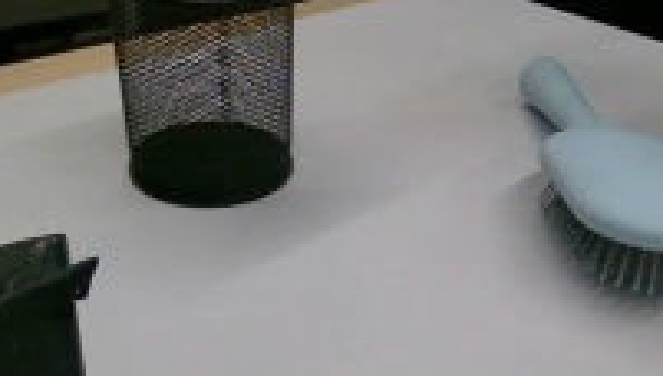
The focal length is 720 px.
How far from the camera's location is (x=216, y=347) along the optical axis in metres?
0.261

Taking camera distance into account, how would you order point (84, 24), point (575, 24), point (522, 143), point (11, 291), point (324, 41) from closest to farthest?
point (11, 291) → point (522, 143) → point (324, 41) → point (575, 24) → point (84, 24)

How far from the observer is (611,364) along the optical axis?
26.1cm

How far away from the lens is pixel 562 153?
32.7cm

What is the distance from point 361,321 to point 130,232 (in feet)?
0.380

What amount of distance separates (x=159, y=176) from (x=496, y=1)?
44.5 cm

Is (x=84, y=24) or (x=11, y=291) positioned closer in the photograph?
(x=11, y=291)

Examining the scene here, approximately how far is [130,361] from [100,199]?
115 millimetres

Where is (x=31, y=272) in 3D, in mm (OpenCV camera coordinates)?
(-33, 9, 81)

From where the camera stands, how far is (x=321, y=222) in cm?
33.9

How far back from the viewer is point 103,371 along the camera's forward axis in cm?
24.9

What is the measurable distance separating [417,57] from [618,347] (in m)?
0.317

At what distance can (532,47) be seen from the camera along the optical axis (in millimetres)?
576

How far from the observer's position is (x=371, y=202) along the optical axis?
1.169 feet

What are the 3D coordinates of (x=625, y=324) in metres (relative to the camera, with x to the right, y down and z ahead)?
(0.120, 0.056, 0.282)

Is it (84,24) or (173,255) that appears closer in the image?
(173,255)

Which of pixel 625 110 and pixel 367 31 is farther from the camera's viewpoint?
pixel 367 31

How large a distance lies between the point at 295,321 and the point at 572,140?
0.160 meters

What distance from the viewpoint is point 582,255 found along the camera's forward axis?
1.059 feet

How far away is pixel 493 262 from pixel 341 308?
7.7 centimetres

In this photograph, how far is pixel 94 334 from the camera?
264 millimetres

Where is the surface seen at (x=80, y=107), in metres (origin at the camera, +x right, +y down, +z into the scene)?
(-0.147, -0.046, 0.436)

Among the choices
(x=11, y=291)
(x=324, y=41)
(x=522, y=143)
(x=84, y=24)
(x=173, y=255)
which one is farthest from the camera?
(x=84, y=24)
